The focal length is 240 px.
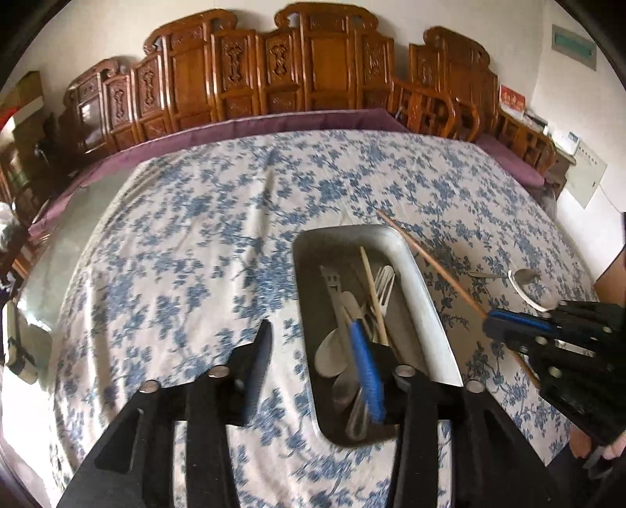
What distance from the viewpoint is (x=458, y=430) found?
0.174 feet

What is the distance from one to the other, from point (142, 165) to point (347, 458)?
0.750 meters

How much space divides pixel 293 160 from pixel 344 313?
0.350 m

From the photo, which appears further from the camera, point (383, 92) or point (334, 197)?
point (383, 92)

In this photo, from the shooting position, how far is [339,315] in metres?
0.235

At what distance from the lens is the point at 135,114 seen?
2.785 feet

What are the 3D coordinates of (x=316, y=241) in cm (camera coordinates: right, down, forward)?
(0.4, -2.6, 26.1)

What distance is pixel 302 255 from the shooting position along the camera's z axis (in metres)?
0.256

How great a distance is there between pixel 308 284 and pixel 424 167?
401 mm

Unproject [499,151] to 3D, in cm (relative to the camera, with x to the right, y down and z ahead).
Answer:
(96.7, -59.2, 85.4)

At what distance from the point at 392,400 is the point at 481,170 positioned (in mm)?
665

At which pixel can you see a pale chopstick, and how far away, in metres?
[373,292], 0.243 metres

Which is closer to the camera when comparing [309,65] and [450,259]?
[450,259]

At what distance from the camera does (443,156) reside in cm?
51.4

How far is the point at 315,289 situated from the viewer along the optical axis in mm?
260

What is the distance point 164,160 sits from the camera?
19.52 inches

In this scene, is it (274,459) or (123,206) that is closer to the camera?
(274,459)

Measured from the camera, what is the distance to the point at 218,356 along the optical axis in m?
0.221
